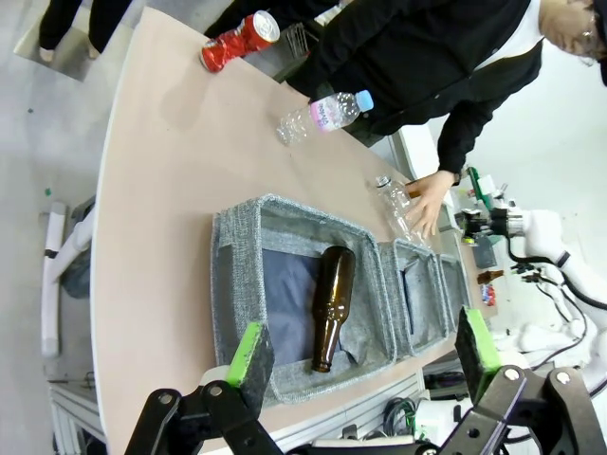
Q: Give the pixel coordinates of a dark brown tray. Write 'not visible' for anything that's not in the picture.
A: not visible
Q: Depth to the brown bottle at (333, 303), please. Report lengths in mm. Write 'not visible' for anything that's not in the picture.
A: 474
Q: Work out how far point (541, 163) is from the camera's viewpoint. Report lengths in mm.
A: 2997
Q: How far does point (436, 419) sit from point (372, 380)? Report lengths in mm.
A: 489
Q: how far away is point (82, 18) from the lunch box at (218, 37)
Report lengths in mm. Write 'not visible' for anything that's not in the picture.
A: not visible
